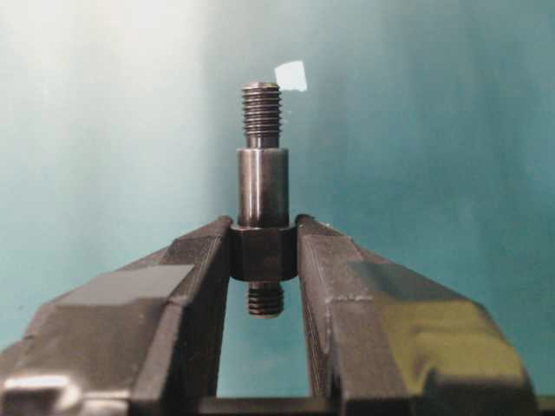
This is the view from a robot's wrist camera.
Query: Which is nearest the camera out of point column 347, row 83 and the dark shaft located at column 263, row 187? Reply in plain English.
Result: The dark shaft located at column 263, row 187 sits closer.
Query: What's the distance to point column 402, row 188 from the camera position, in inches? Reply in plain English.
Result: It's about 8.0 in away.
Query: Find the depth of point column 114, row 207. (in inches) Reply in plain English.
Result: It's 8.5 in away.
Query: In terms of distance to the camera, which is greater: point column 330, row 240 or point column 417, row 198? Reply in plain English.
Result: It would be point column 417, row 198.
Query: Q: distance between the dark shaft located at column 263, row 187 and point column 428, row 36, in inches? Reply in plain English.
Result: It comes to 4.2 in.
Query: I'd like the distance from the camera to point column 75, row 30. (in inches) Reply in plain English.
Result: Around 9.3 in.
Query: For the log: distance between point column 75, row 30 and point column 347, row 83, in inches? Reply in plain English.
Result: 4.6 in
